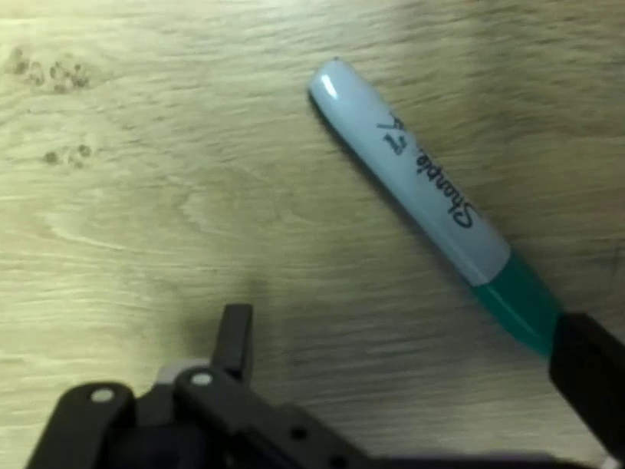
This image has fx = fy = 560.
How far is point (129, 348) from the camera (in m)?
0.23
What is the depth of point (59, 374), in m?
0.23
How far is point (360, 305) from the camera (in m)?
0.22
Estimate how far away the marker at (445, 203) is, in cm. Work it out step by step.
True size ≈ 1.7 cm
Endpoints: (419, 226), (460, 190)
Apparent size = sqrt((460 - 419)^2 + (226 - 190)^2) = 55 px
Distance from the camera = focal length * true size / apparent size = 560 * 1.7 / 55 = 17.3 cm
